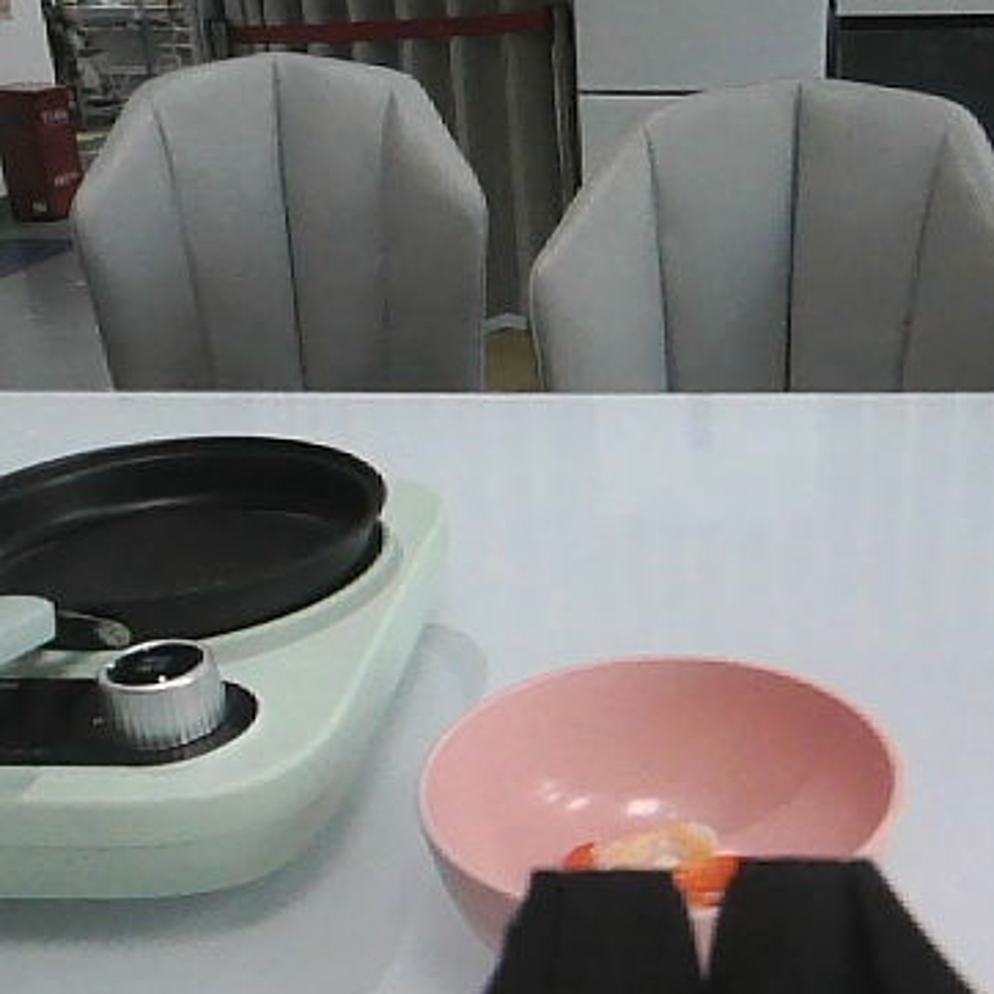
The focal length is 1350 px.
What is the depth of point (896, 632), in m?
0.577
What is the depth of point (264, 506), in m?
0.563
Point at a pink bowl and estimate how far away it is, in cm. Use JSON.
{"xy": [610, 750], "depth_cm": 42.0}
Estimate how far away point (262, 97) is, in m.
1.730
